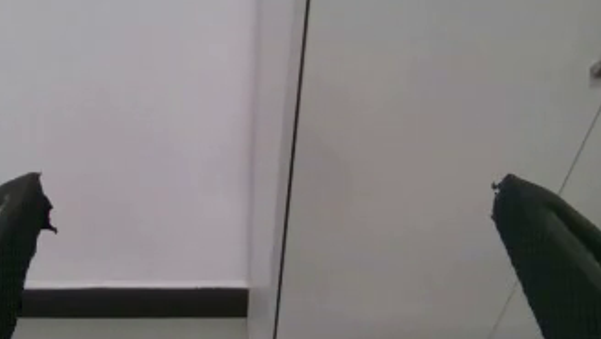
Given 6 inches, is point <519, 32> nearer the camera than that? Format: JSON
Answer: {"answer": false}
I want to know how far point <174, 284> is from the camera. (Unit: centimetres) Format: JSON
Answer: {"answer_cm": 77.5}
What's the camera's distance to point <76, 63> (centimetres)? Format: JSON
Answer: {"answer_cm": 58.1}
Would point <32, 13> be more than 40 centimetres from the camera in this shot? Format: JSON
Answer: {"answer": true}
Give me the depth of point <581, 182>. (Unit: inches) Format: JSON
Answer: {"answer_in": 18.1}
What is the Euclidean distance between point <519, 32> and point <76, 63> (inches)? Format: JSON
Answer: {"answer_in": 16.1}
